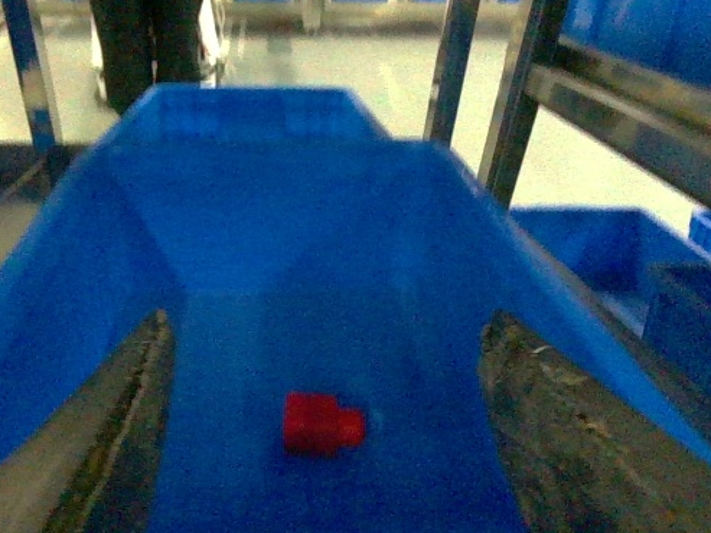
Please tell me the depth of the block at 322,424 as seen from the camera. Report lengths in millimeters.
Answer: About 410 millimeters
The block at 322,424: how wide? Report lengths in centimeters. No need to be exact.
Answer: About 4 centimeters
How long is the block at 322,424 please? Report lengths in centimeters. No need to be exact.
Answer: About 6 centimeters
